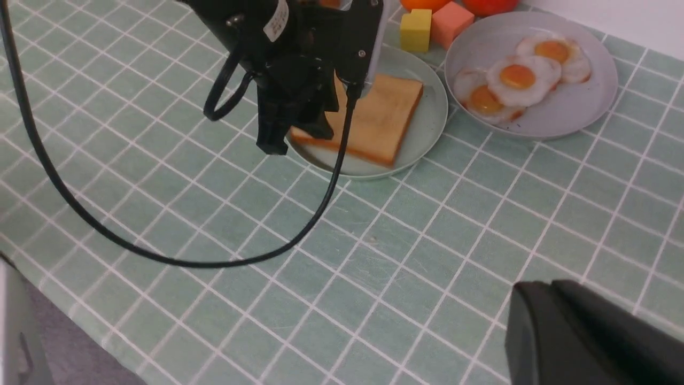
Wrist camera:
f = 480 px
Input: how far away is the point at (664, 264) from the point at (246, 268)
a: 39.0 centimeters
b: 63.7 centimeters
Output: a
Input: Find the distance between the point at (181, 275) and the camera.
a: 96.1 centimeters
b: 379.6 centimeters
c: 48.3 centimeters
d: 191.0 centimeters
Output: c
Input: the camera and the point at (101, 261) less than 70 centimeters apart?
a: No
b: Yes
Output: b
Input: What distance is there between the point at (432, 274) and the point at (181, 275)?
a: 24.7 centimeters
b: 38.9 centimeters
Output: a
Input: Distance of the point at (74, 275) from the lens?
a: 49.6 centimeters
b: 175.1 centimeters
c: 93.2 centimeters
Output: a
Input: How far would I have to move to get from the point at (74, 275) to the point at (537, 268) in a straight line?
a: 26.9 centimeters
b: 45.7 centimeters
c: 77.5 centimeters
d: 131.4 centimeters
Output: b
Input: If I'm looking through this camera, how far away is the point at (537, 268)?
a: 26.3 centimeters
b: 45.1 centimeters
Output: b
